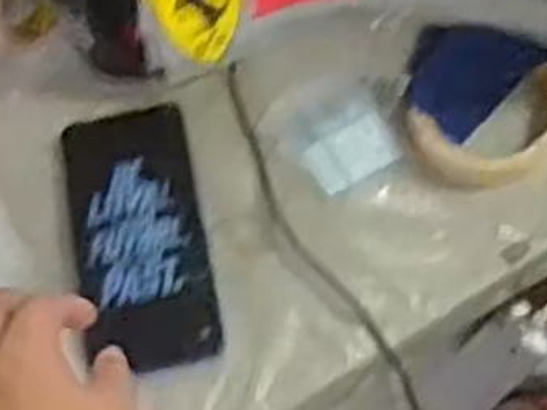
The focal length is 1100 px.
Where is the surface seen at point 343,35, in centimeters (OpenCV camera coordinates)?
(4.4, -10.6, 69.0)

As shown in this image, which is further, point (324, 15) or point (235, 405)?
point (324, 15)

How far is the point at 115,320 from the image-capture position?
0.62m

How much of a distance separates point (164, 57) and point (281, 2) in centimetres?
8.1

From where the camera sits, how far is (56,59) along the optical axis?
2.318 ft

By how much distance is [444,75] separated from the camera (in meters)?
0.66

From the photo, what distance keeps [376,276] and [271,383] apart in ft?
0.28

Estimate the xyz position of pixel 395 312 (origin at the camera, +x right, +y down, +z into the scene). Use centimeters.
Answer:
(6.9, 6.0, 61.4)

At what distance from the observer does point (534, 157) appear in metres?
0.64

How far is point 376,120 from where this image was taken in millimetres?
667

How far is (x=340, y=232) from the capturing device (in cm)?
64.4

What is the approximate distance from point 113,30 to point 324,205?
171mm

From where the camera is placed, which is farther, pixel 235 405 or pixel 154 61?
pixel 154 61

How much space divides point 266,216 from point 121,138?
104 mm

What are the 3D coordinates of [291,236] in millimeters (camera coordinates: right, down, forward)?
(11, 18, 646)

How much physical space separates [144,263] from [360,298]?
12.6cm

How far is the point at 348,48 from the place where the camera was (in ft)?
2.25

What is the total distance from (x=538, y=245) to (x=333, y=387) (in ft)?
0.47

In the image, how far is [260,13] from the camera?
0.69 meters

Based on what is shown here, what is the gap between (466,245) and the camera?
2.075 feet
